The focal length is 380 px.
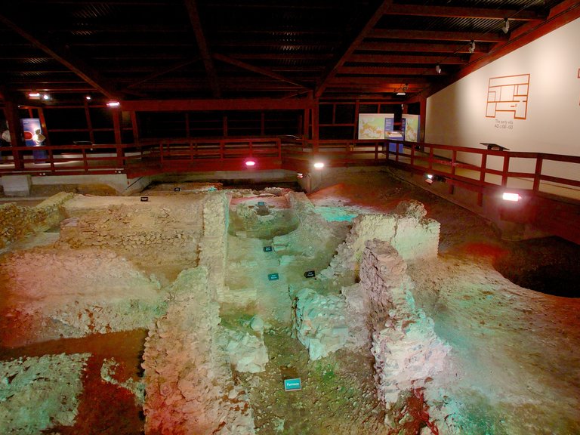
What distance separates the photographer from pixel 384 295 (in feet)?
21.6

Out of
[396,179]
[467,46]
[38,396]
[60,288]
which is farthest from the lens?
[396,179]

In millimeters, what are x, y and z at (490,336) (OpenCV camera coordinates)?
(3466, 2052, 6376)

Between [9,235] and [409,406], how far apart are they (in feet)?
32.7

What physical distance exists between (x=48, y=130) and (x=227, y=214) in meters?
14.3

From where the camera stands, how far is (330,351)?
22.1 feet

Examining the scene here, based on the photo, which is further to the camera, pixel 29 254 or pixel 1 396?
pixel 29 254

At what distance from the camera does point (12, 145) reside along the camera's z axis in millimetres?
16453

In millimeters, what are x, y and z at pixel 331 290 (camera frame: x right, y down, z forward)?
(935, 1606, 8262)

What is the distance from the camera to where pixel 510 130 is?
1185 cm

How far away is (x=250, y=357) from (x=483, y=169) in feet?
26.4

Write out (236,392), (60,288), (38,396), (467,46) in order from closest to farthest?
1. (236,392)
2. (38,396)
3. (60,288)
4. (467,46)

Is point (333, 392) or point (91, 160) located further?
point (91, 160)

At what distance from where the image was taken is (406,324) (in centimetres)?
576

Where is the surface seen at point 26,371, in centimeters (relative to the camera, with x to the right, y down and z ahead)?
(-476, 279, 696)

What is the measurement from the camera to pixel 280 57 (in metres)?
13.6

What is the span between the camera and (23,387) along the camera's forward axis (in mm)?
6546

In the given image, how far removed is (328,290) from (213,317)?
106 inches

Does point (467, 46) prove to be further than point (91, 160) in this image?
No

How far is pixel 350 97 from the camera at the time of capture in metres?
19.9

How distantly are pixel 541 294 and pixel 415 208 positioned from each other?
11.3 ft

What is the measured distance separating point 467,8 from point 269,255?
879cm

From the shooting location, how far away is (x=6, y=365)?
708 cm
